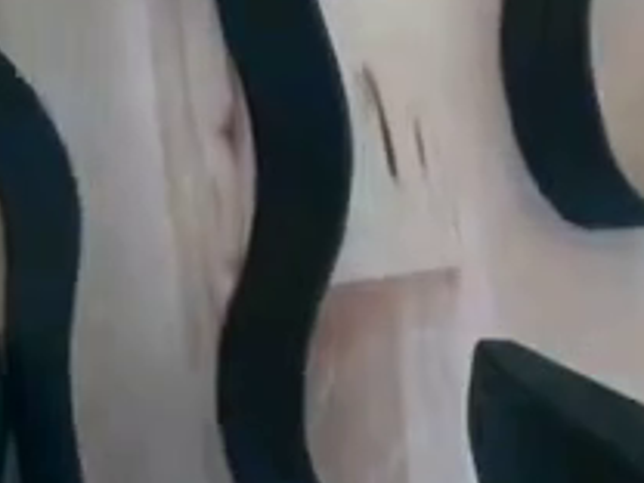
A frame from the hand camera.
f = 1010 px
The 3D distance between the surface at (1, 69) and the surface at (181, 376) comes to 41 mm.
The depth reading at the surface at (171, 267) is 116 mm.
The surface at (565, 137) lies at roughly 147 mm from the camera.
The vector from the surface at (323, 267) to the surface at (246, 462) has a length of 25 mm.
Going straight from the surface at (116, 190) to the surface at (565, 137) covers 66 mm.
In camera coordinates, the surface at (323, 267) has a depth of 123 mm.
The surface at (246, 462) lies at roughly 119 mm from the camera.
